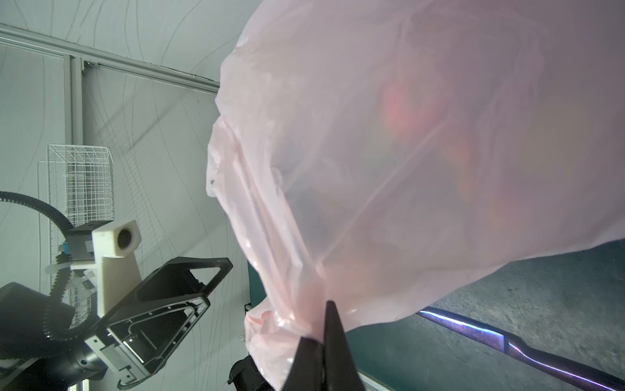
Q: How far from the surface at (x=519, y=286) is the surface at (x=465, y=340)? Answer in m. Use a full sentence.
A: The distance separating the surface at (x=465, y=340) and the surface at (x=519, y=286) is roughly 0.094 m.
Q: How long would a straight line from the surface at (x=227, y=289) to the surface at (x=431, y=344) be? Answer in m. Use a full sentence.
A: Between the surface at (x=227, y=289) and the surface at (x=431, y=344), the distance is 0.595 m.
Q: What distance is the surface at (x=225, y=345) from the camera at? Answer in m. Use a full sentence.
A: From the lens, the surface at (x=225, y=345) is about 0.659 m away.
Q: Which one is closer to the lens, the surface at (x=188, y=368) or the surface at (x=431, y=344), in this image? Use a full sentence.
A: In the depth comparison of the surface at (x=188, y=368) and the surface at (x=431, y=344), the closer one is the surface at (x=431, y=344).
